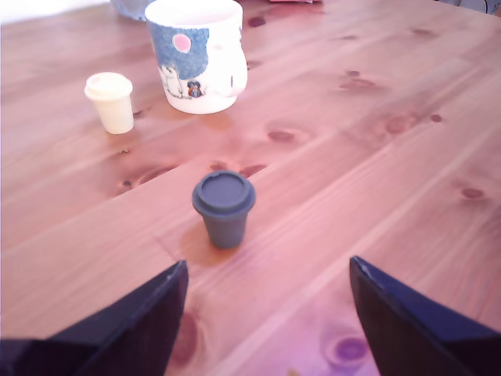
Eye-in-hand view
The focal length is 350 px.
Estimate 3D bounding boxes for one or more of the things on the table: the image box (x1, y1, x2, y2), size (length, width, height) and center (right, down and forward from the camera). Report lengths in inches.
1. dark gray miniature cup: [193, 170, 256, 248], [1.3, 1.3, 1.7], [-0.6, 0.7, 8.3] in

